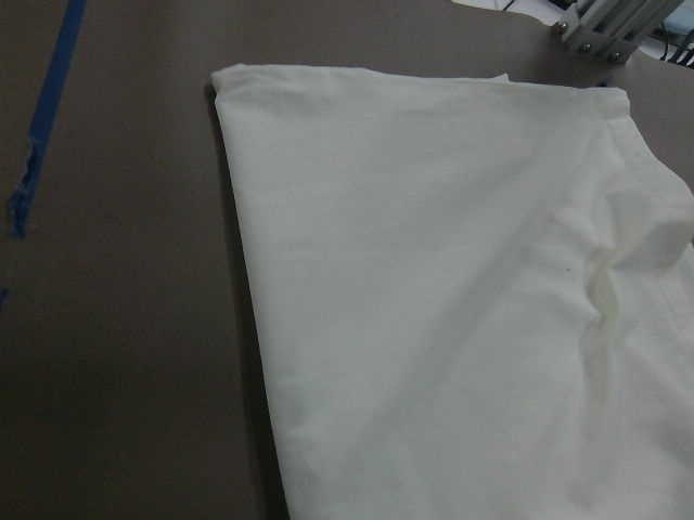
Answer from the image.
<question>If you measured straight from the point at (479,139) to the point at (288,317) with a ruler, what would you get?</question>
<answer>197 mm</answer>
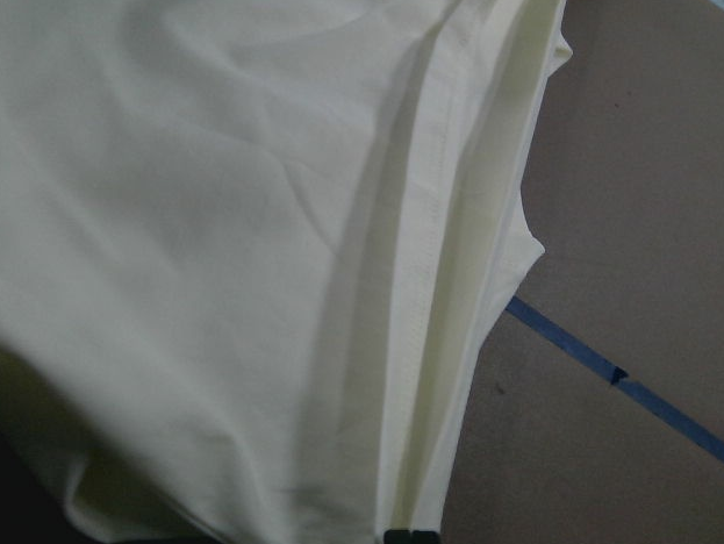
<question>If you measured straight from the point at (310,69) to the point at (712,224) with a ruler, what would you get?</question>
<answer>260 mm</answer>
